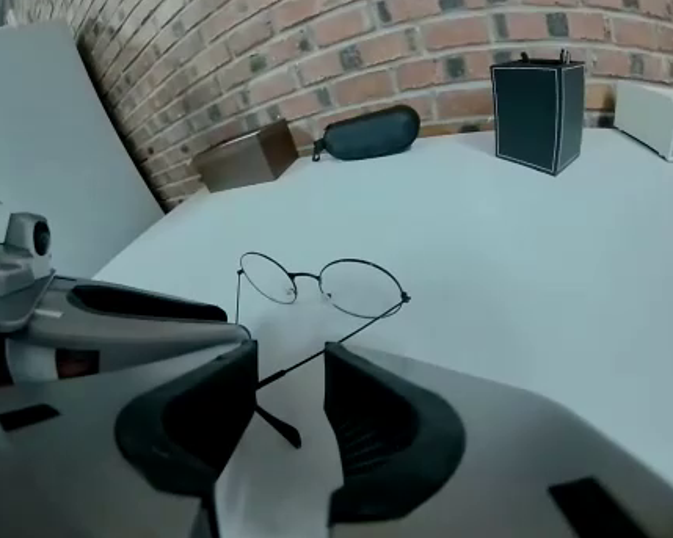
The spot at (319, 405) sits 138 mm from the camera.
The distance between the lens and the spot at (425, 261) is 196 mm.
From the lens, the spot at (210, 154) is about 407 mm away.
From the camera's viewpoint, the farther of the spot at (253, 50) and the spot at (381, 22) is the spot at (253, 50).
Seen from the camera, of the spot at (276, 242) and the spot at (74, 195) the further one is the spot at (74, 195).
The spot at (319, 405) lies at a distance from the spot at (276, 242) of about 185 mm.
